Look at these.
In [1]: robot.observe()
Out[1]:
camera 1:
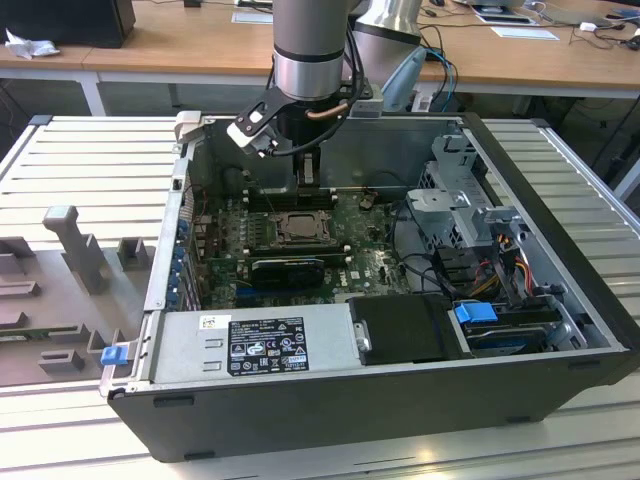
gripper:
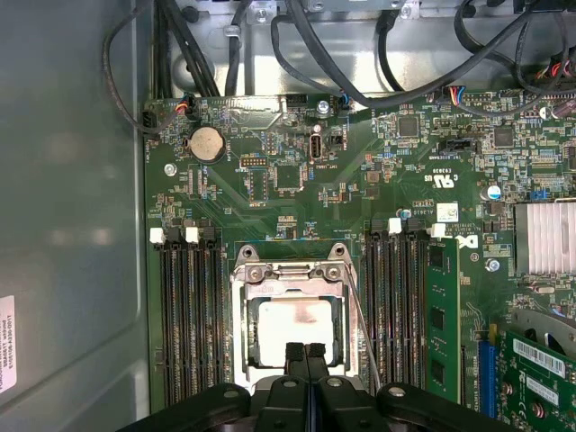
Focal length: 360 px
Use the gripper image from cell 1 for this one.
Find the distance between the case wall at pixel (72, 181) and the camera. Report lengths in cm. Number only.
15.3
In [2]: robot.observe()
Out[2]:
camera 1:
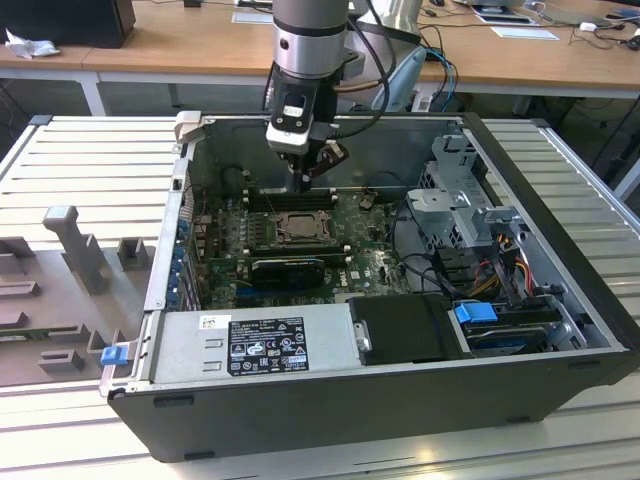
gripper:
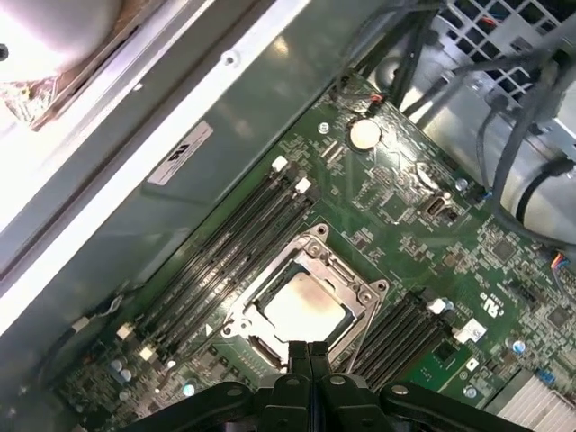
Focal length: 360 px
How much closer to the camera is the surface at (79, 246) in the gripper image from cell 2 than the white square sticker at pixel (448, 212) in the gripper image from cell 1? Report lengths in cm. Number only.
12.0
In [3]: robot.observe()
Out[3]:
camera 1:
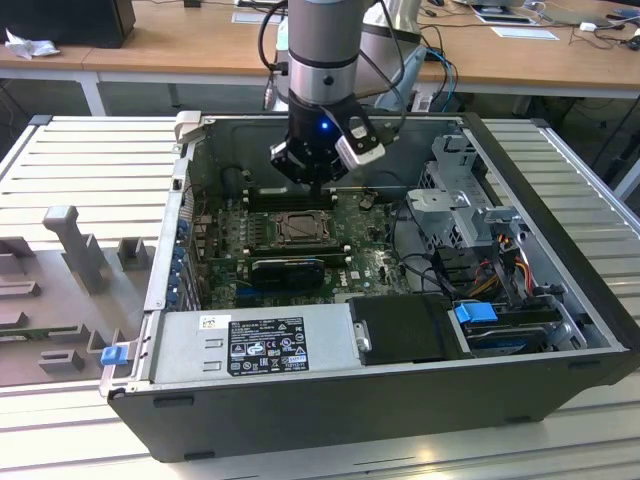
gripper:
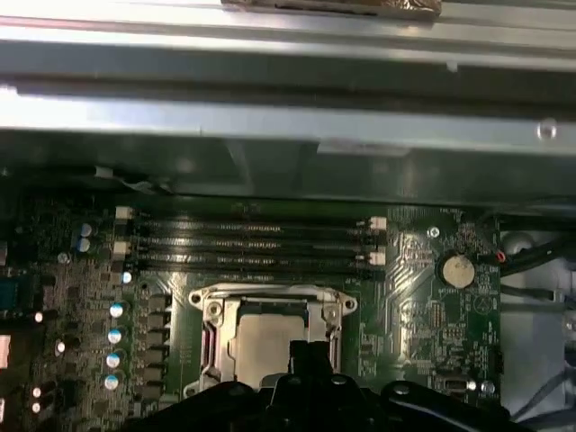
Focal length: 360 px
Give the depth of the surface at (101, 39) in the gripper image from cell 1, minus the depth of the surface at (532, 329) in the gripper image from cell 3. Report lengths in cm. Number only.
-5.8
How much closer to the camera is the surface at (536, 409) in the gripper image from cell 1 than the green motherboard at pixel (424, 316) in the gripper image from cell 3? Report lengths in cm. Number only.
5.0
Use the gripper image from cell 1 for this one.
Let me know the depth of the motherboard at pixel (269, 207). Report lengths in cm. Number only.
21.8
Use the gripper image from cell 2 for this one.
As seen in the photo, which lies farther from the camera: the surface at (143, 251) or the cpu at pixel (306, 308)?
cpu at pixel (306, 308)
